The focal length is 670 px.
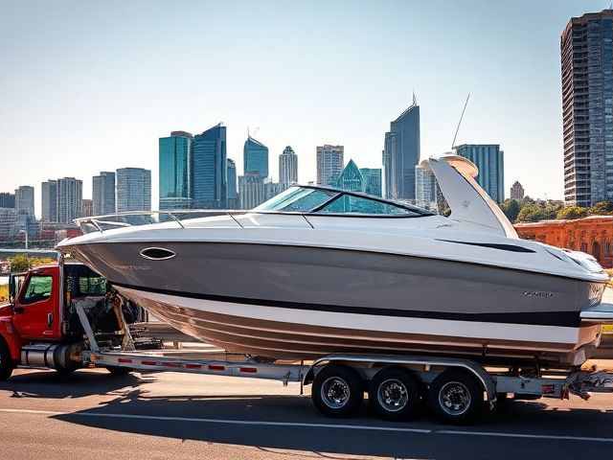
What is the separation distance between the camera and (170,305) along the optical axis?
8.90m

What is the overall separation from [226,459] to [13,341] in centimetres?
590

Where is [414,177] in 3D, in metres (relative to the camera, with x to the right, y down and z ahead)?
(1.57, -0.76, 9.74)

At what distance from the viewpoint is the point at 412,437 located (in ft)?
23.1

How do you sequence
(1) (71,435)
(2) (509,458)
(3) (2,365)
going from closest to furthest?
(2) (509,458) < (1) (71,435) < (3) (2,365)

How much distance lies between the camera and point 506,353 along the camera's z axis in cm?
781

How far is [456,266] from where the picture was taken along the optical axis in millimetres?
7621

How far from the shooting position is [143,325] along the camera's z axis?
11343mm

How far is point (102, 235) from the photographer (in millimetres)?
9344

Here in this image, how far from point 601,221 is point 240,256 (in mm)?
75251

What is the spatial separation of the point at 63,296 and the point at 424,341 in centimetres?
588

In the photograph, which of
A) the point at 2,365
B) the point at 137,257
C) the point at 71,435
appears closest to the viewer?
the point at 71,435

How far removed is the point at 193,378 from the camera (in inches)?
459

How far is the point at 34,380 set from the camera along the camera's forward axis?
1105 cm

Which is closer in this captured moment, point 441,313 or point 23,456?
point 23,456

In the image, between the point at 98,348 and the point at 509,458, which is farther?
the point at 98,348

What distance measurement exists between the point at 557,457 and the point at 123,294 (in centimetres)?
600

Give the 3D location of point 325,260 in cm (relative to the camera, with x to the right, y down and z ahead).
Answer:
(22, 36, 799)

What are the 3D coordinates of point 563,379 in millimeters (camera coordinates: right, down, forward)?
(2961, 1715, 7653)

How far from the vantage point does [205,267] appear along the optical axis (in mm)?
8498

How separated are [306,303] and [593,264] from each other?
360 centimetres

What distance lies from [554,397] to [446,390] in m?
1.21

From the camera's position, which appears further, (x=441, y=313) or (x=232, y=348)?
(x=232, y=348)
